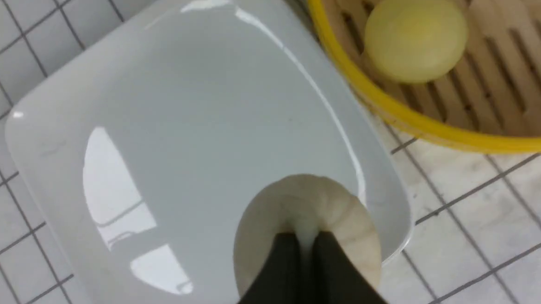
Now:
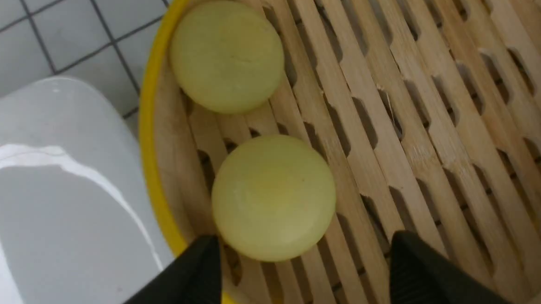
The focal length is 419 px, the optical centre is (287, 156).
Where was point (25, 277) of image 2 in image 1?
[210, 125]
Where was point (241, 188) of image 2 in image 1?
[391, 27]
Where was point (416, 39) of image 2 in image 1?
out of view
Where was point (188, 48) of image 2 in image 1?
out of view
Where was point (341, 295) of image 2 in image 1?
[468, 114]
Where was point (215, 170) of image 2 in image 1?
[359, 25]
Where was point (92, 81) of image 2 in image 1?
out of view
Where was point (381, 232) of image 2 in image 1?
[500, 65]
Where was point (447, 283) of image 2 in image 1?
on the gripper
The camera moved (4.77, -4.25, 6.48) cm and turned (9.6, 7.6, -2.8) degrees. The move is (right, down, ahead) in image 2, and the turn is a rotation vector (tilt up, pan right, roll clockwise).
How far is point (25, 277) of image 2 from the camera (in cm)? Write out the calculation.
In image 1: (210, 125)
Lens distortion: small
Corrected for the turn = (210, 125) rotated by (-9.6, -7.6, 2.8) degrees = (150, 190)
Parallax in x = 150 - 25 = 125 px
Pixels from centre = 150 - 287 = -137 px
Depth = (focal length · move right - pixels from centre · move ahead) / parallax = (419 · 4.77 - (-137) · 6.48) / 125 = (1998.63 - (-887.76)) / 125 = 2886.39 / 125 = 23.1 cm
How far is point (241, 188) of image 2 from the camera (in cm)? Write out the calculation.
In image 1: (391, 27)
Lens distortion: small
Corrected for the turn = (391, 27) rotated by (-9.6, -7.6, 2.8) degrees = (335, 106)
Parallax in x = 335 - 241 = 94 px
Pixels from centre = 335 - 287 = 48 px
Depth = (focal length · move right - pixels from centre · move ahead) / parallax = (419 · 4.77 - 48 · 6.48) / 94 = (1998.63 - 311.04) / 94 = 1687.59 / 94 = 18.0 cm
